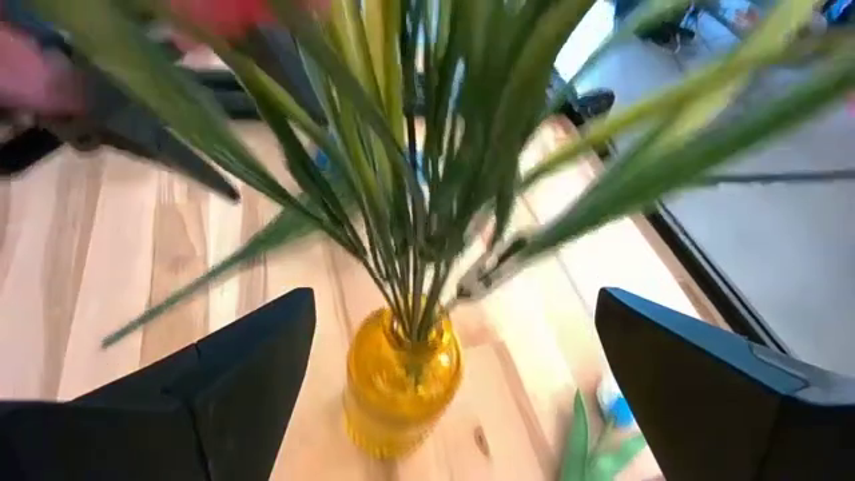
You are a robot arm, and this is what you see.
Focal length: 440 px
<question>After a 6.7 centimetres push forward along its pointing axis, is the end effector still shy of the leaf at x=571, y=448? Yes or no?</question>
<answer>yes</answer>
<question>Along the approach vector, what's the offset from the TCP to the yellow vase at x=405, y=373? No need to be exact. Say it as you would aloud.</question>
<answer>eight centimetres</answer>
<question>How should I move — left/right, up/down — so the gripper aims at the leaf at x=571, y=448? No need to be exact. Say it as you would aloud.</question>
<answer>right by nine centimetres, down by nineteen centimetres</answer>
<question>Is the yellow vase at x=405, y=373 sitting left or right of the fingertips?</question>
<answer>left</answer>
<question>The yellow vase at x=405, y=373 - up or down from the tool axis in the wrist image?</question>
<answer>down</answer>
